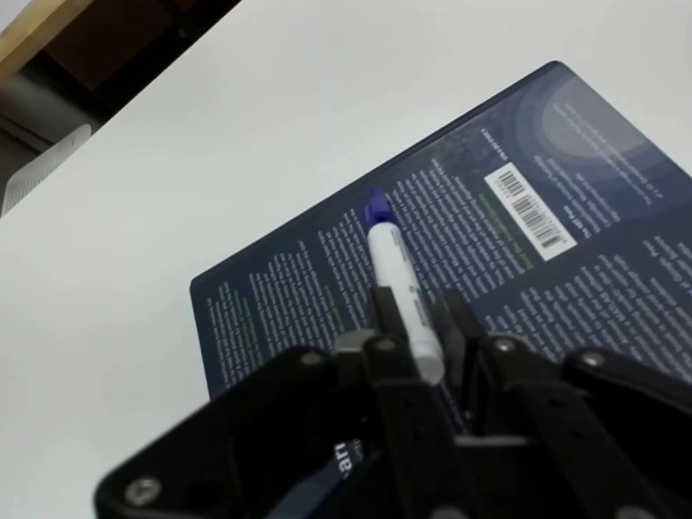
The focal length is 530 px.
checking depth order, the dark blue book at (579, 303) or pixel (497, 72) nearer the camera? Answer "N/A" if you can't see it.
dark blue book at (579, 303)
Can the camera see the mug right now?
No.
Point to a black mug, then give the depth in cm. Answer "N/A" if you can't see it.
N/A
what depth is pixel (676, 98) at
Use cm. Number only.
28.6
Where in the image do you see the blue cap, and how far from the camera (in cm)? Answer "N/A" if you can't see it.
(379, 207), 23.9 cm
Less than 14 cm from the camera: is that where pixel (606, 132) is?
No.
